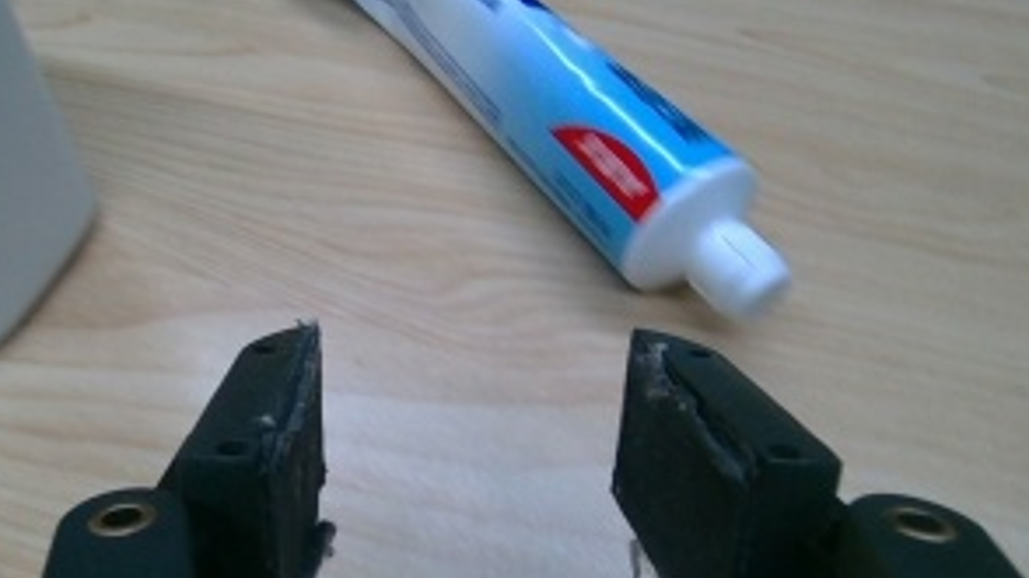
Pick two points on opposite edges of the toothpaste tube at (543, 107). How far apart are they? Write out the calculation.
True size ≈ 3.5 cm
Edges: (503, 150), (601, 49)
Apparent size = √((601 − 503)² + (150 − 49)²) = 141 px
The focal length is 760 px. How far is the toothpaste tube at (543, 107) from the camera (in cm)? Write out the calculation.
Distance = focal length × true size / apparent size = 760 × 3.5 / 141 = 18.9 cm
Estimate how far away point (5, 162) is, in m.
0.17
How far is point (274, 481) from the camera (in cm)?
7.5
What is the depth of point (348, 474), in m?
0.17
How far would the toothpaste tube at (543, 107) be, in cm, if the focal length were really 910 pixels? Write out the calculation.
Distance = focal length × true size / apparent size = 910 × 3.5 / 141 = 22.6 cm
